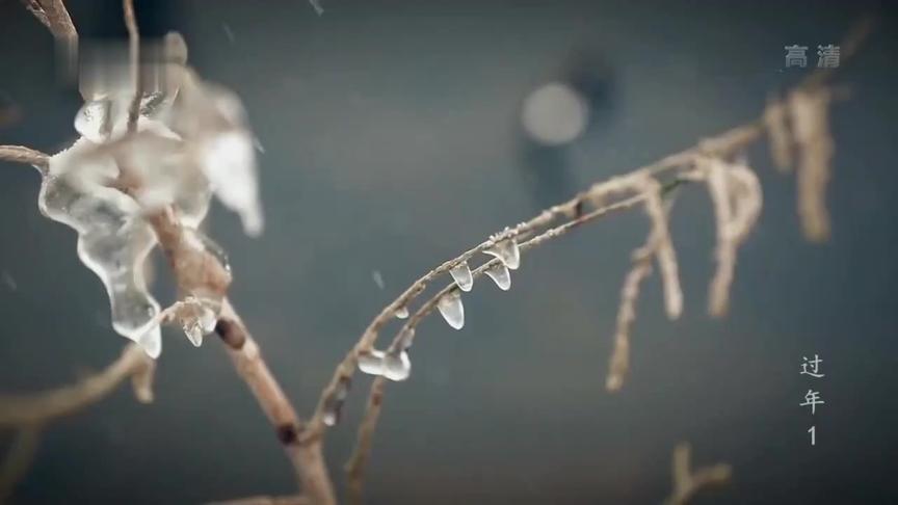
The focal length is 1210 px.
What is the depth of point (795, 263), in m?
0.245
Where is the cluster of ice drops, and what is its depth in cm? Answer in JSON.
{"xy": [151, 183], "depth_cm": 20.4}
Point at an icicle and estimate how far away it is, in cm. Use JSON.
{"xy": [106, 239], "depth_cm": 20.7}
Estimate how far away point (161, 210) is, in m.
0.202
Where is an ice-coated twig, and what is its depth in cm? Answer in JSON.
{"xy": [548, 218], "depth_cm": 19.9}
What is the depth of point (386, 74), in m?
0.244
